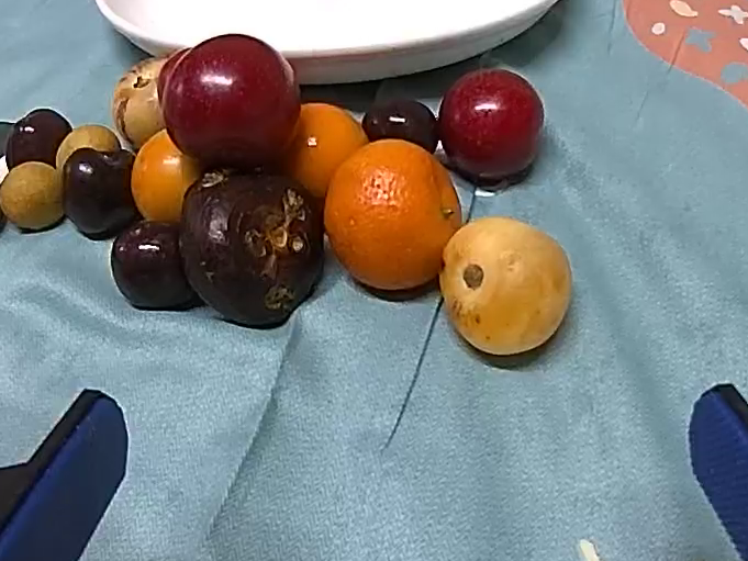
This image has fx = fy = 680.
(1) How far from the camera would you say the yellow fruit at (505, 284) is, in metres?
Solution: 0.18m
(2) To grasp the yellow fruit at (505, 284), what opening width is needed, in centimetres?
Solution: 4cm
